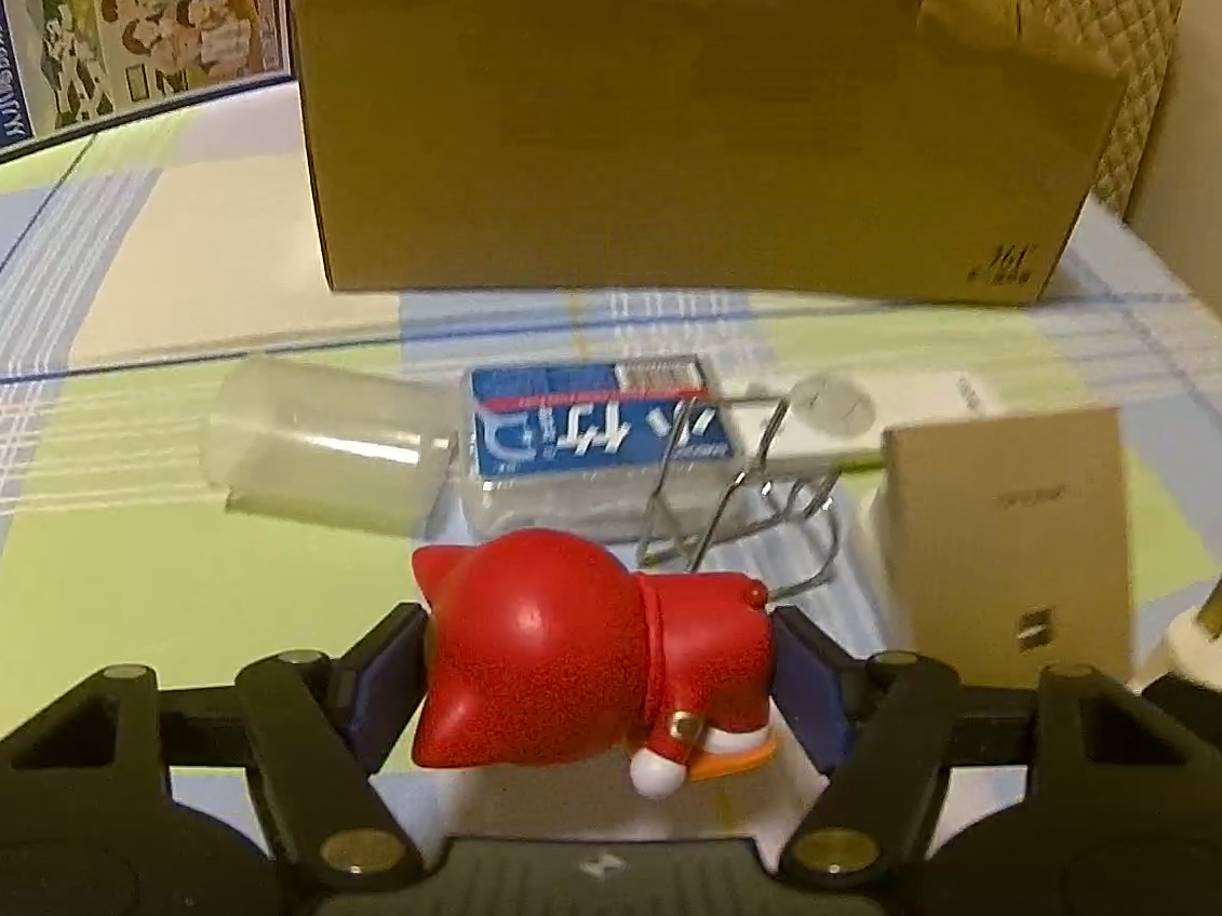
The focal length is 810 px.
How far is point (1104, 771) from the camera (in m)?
0.064
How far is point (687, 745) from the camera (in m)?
0.127
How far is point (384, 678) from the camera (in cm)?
11.3
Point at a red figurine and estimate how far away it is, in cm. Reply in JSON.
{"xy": [558, 654], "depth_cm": 12.3}
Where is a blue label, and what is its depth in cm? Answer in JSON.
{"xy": [540, 419], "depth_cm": 23.5}
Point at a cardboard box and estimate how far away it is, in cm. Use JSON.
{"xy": [546, 93], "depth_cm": 26.2}
